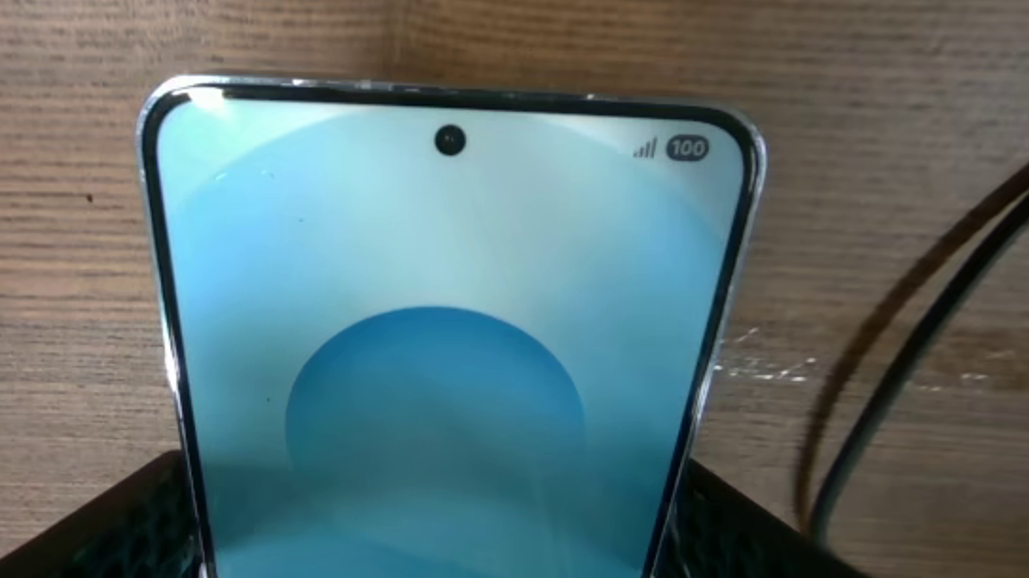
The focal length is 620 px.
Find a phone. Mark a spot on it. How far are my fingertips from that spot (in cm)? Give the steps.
Where the fingertips would meet: at (430, 486), depth ≈ 9.5 cm
Phone: at (446, 254), depth ≈ 7.1 cm
Ahead = object depth - fingertip depth = 7.1 - 9.5 = -2.4 cm
Right of the fingertips ≈ 0.2 cm
Down from the fingertips ≈ -3.5 cm
Straight-line distance = √(ahead² + right² + down²) = √((-2.4)² + 0.2² + (-3.5)²) = 4.2 cm
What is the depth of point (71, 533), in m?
0.066
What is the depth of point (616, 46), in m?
0.108
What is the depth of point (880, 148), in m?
0.114
